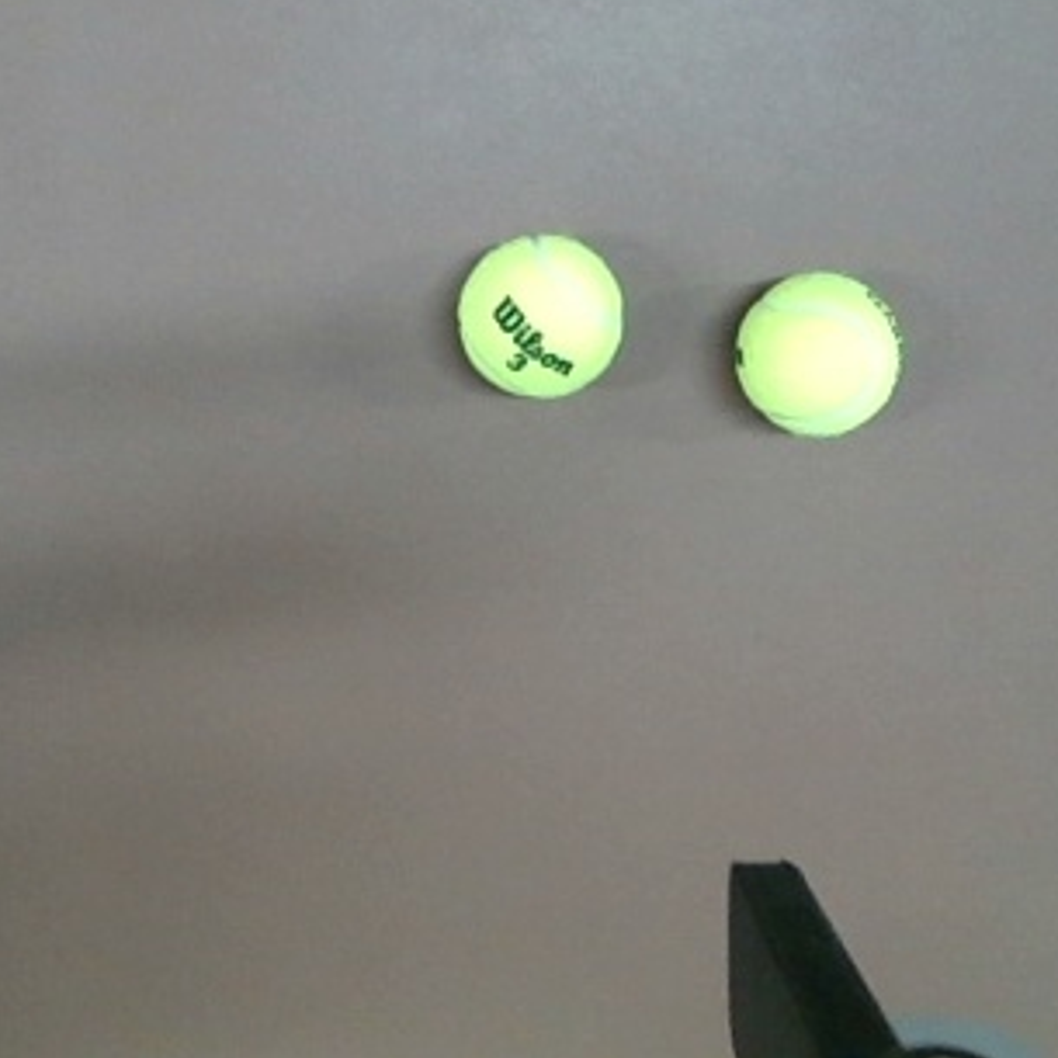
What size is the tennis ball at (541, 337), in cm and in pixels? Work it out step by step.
Actual size ~ 6.4 cm
Edge pixels: (541, 237), (541, 397)
Size in the image = 397 - 237 = 160 px
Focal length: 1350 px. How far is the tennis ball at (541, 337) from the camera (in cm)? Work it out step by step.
Depth = focal length * actual size / size in the image = 1350 * 6.4 / 160 = 54.0 cm
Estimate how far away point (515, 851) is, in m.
0.635
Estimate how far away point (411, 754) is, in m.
0.627
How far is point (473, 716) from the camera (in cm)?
62.3
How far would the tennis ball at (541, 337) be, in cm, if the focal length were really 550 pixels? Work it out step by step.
Depth = focal length * actual size / size in the image = 550 * 6.4 / 160 = 22.0 cm
